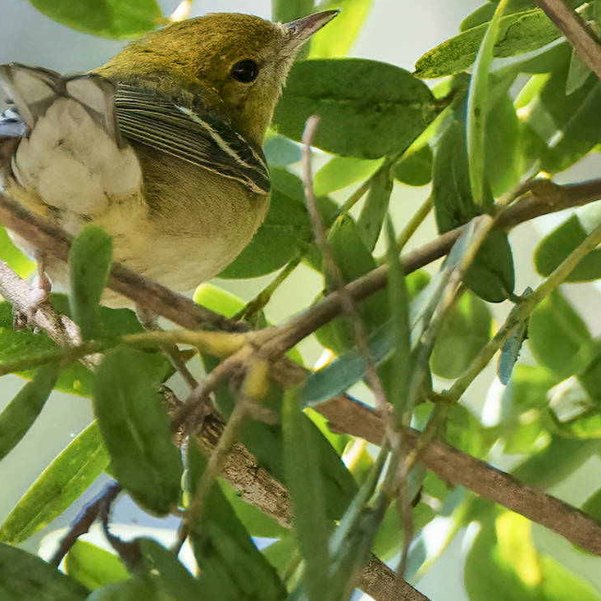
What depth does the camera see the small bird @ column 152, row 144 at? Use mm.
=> Roughly 330 millimetres from the viewpoint.
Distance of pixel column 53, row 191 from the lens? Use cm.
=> The camera is 31.8 centimetres from pixel column 53, row 191.
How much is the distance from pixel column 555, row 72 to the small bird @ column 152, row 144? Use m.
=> The distance is about 0.092 metres.
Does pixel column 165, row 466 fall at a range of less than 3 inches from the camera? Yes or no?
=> No
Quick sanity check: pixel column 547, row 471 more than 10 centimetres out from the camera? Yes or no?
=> Yes
